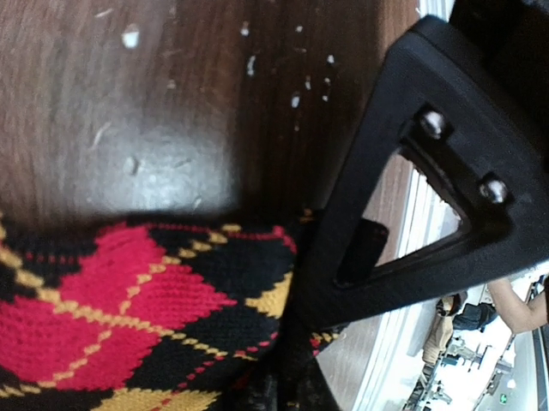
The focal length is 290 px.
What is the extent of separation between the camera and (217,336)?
0.204ft

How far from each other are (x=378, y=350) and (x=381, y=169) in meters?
0.20

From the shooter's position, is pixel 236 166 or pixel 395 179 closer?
pixel 236 166

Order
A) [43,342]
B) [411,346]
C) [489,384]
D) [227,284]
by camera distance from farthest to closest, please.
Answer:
[489,384] → [411,346] → [227,284] → [43,342]

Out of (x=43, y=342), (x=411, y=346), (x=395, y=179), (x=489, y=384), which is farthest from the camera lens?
(x=489, y=384)

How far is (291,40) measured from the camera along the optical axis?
0.232 feet

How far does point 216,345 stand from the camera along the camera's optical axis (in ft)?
0.21

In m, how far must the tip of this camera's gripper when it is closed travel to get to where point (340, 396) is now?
0.12

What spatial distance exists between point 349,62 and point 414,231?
5.79 inches

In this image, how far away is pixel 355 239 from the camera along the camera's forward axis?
0.252 feet

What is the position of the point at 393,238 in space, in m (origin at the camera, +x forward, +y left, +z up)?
(0.166, -0.067, -0.015)

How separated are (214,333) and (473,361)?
353.4 cm

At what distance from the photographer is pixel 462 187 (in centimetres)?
6.3

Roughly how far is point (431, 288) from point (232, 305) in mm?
48

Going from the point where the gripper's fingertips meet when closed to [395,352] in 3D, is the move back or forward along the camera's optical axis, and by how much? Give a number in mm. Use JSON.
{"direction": "forward", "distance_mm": 157}

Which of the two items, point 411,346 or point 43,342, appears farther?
point 411,346

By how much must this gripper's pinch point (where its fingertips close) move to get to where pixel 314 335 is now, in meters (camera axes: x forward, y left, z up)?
(-0.012, -0.009, 0.017)

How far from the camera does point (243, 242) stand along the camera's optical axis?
0.06 meters

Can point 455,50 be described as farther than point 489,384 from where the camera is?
No

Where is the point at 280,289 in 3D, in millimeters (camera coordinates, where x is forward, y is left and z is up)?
(69, 0, -19)

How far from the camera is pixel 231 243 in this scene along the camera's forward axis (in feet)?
0.20

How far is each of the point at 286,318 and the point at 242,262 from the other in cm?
2.9

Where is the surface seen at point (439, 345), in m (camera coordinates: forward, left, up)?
(0.422, -0.278, -0.232)

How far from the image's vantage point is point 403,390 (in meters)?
0.46

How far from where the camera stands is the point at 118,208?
0.157 ft

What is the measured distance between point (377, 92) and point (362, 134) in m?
0.01

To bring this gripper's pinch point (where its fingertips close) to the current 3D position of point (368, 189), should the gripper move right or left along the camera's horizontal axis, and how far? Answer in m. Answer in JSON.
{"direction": "right", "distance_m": 0.020}
